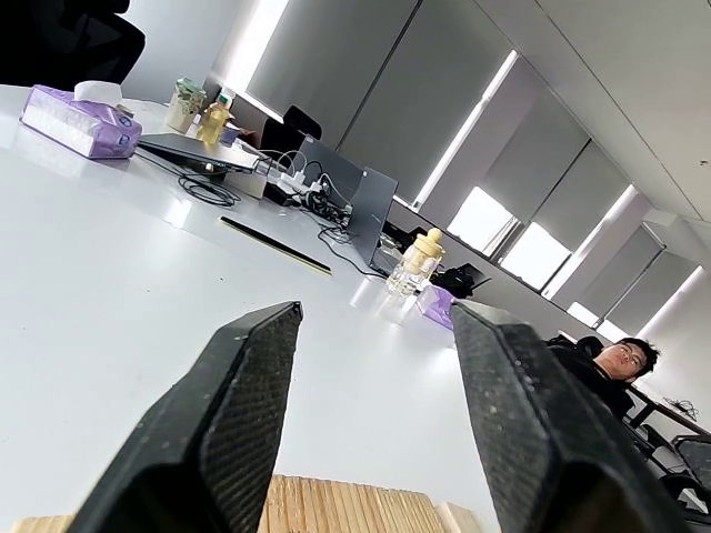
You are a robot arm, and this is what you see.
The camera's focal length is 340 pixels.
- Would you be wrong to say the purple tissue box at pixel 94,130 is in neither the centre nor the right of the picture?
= no
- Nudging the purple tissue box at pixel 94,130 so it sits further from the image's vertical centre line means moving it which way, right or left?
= left
